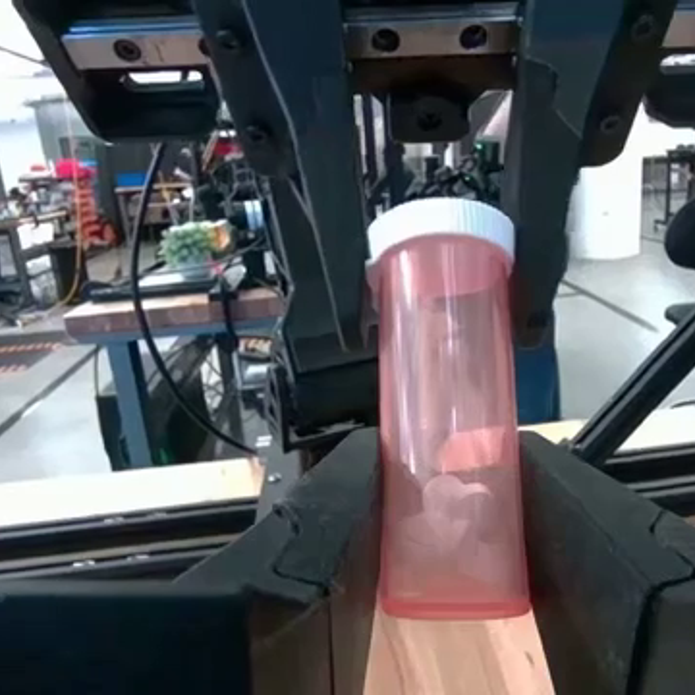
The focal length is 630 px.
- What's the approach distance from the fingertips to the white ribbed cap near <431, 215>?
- Roughly 0.6 in.
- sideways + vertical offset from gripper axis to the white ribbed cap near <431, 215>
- 0.2 in left / 1.6 in up.
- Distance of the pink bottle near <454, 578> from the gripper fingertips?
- Roughly 1.0 in.
